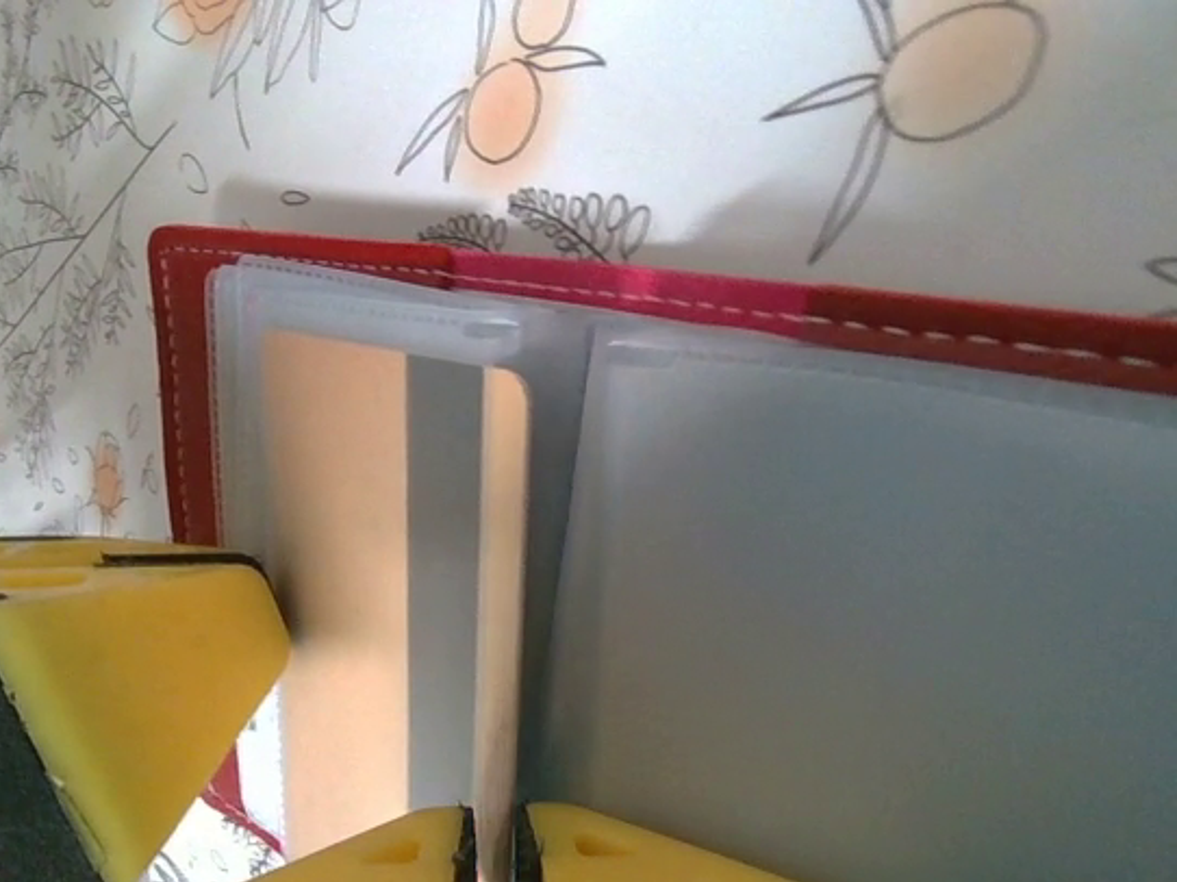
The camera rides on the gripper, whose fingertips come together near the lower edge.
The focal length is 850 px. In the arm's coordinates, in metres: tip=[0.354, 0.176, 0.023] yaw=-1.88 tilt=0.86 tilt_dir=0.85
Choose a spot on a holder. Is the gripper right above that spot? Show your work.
Holder: pixel (190, 392)
Going straight down, the gripper lands at: (499, 843)
Offset right in the picture ≈ -0.069 m
Offset up in the picture ≈ 0.051 m
Picture right, in the arm's axes = (cos(yaw), sin(yaw)) = (cos(-1.88), sin(-1.88)) = (-0.304, -0.953)
Picture up, in the arm's axes = (-sin(yaw), cos(yaw)) = (0.953, -0.304)
Move = offset right × picture right + offset up × picture up = -0.069 × (-0.304, -0.953) + 0.051 × (0.953, -0.304) = (0.070, 0.050) m
New position = tip + move = (0.354, 0.176) + (0.070, 0.050) = (0.424, 0.226) m
Length of the move = √(0.070² + 0.050²) = 0.086 m
Lined up (within 0.02 m)? 0.086 ≥ 0.02, so no
